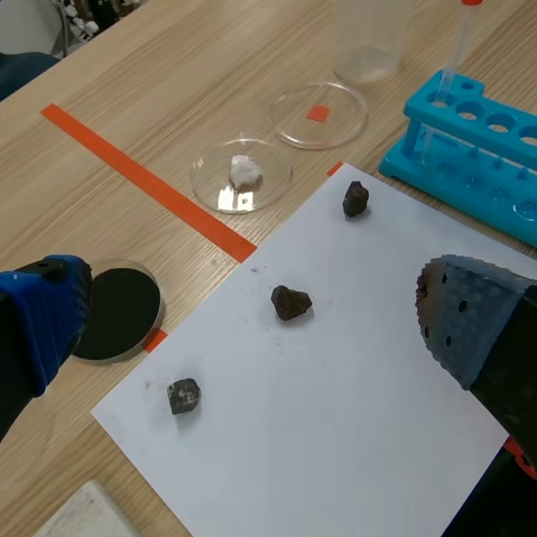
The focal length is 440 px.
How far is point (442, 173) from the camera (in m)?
0.35
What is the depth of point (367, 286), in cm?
32.6
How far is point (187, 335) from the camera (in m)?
0.33
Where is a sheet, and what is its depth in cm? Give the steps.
Position in the image: (335, 425)
Edges: (242, 264), (468, 494)
Span in pixels = √((468 - 242)² + (494 - 264)²) = 322 px
Actual span ≈ 21.0 cm
Distance = focal length × actual span / span in pixels = 440 × 21.0 / 322 = 28.7 cm
